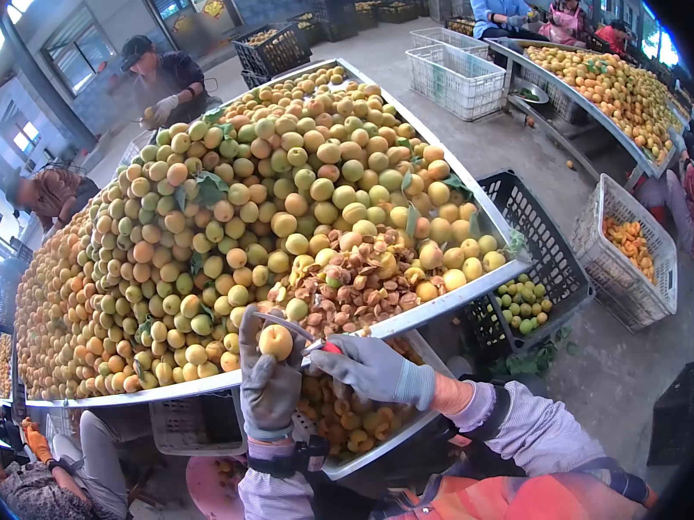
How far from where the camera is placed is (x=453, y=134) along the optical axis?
1223 mm

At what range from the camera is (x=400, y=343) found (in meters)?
0.631

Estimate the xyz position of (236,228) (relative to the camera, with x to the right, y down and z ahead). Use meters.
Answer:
(-0.206, -0.059, 0.467)

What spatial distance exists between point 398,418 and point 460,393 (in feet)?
1.150

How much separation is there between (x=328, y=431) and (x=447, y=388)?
457mm

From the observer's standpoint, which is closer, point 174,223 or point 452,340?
point 174,223

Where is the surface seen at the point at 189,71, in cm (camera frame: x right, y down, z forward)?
(-73.5, -90.8, 86.6)

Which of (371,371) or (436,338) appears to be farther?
(436,338)

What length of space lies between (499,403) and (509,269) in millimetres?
230

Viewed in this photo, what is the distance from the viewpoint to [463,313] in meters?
0.784

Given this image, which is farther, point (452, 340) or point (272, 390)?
point (452, 340)

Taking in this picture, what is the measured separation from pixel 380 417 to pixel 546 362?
0.624 m

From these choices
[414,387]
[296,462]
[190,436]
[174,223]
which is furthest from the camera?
[190,436]

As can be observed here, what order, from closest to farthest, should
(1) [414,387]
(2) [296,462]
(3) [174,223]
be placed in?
(1) [414,387], (2) [296,462], (3) [174,223]

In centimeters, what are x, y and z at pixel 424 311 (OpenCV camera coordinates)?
(11.5, 7.6, 38.1)

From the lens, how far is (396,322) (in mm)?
380

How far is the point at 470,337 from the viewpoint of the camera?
746mm

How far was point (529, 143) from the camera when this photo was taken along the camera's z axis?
1115 mm

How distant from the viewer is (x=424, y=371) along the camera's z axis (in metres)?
0.260

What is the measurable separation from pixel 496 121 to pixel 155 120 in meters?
1.793

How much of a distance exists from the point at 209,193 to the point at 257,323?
0.990 ft

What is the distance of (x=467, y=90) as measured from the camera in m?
1.082

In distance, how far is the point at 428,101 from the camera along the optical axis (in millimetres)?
1353
